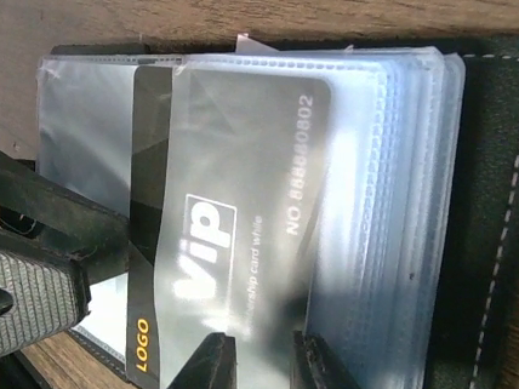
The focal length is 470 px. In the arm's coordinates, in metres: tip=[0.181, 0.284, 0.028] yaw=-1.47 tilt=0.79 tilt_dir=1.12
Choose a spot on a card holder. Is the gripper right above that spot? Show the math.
Card holder: pixel (513, 70)
Spot straight below the gripper: (273, 357)
Gap right in the picture ≈ 0.042 m
Gap up in the picture ≈ 0.054 m
Picture right, in the arm's axes = (cos(yaw), sin(yaw)) = (cos(-1.47), sin(-1.47)) = (0.101, -0.995)
Picture up, in the arm's axes = (-sin(yaw), cos(yaw)) = (0.995, 0.101)
Move = gap right × picture right + gap up × picture up = 0.042 × (0.101, -0.995) + 0.054 × (0.995, 0.101) = (0.058, -0.036) m
New position = tip + move = (0.181, 0.284) + (0.058, -0.036) = (0.239, 0.248) m
Distance to move = √(0.058² + (-0.036)²) = 0.068 m
Lined up (within 0.02 m)? 0.068 ≥ 0.02, so no
